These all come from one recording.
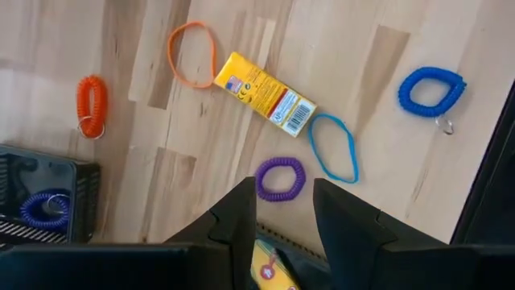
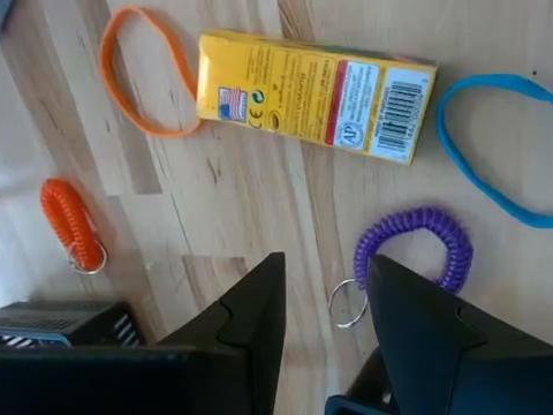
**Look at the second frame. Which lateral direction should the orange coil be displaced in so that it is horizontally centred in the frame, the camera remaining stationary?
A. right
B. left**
A

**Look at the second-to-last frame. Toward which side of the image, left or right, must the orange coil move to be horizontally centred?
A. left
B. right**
B

